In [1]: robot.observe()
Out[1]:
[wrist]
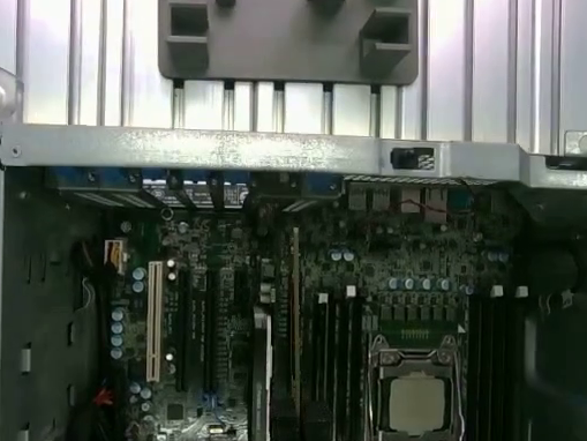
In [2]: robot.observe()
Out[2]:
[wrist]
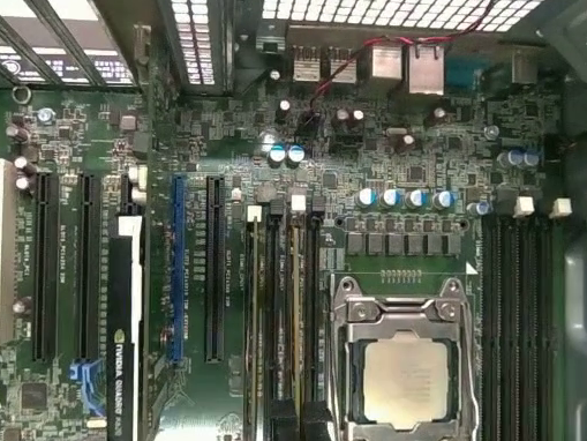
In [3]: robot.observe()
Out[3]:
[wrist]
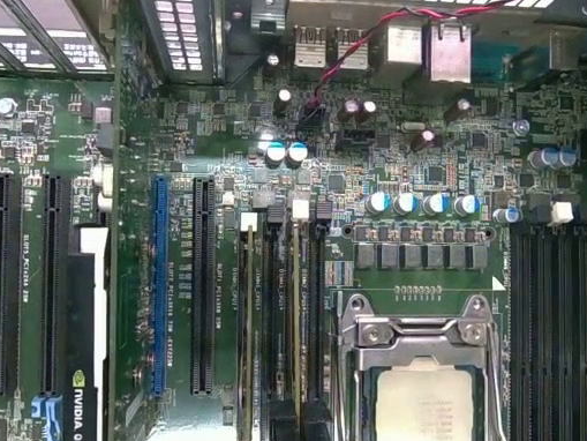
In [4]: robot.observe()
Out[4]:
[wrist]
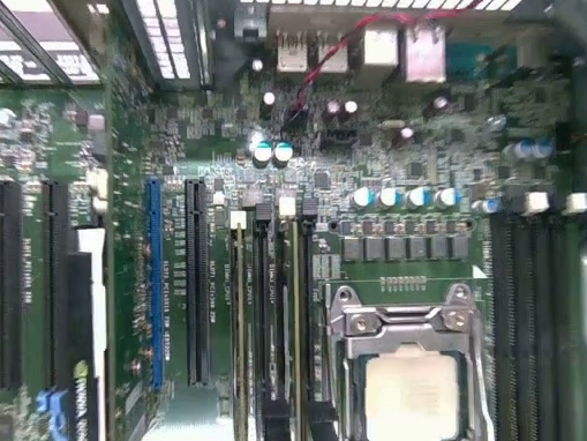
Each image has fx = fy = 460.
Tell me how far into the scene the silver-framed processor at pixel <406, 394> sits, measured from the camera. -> Roughly 204 millimeters.
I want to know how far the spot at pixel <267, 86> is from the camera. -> Estimated at 213 millimeters.
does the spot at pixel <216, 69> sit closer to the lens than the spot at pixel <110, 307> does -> no
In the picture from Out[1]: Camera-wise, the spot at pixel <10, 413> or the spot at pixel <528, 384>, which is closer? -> The spot at pixel <10, 413> is nearer.
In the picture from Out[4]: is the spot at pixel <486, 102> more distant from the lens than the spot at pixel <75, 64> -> yes
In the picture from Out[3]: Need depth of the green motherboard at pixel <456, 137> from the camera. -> Estimated at 215 millimeters.
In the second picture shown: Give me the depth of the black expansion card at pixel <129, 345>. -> Depth: 152 millimeters.
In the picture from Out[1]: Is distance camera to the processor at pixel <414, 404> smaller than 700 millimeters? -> yes
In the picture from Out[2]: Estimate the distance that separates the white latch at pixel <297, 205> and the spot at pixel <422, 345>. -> I'd say 95 millimeters.
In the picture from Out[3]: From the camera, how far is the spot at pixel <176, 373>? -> Close to 189 millimeters.
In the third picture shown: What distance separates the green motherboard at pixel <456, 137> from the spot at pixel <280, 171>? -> They're about 83 millimeters apart.
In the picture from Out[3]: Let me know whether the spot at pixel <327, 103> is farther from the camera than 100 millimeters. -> yes
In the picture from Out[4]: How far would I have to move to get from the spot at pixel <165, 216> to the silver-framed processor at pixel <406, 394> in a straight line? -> ~135 millimeters
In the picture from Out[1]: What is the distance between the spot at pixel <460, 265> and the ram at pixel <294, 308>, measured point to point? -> 136 millimeters
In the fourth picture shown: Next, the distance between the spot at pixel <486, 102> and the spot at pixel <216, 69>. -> It's about 131 millimeters.
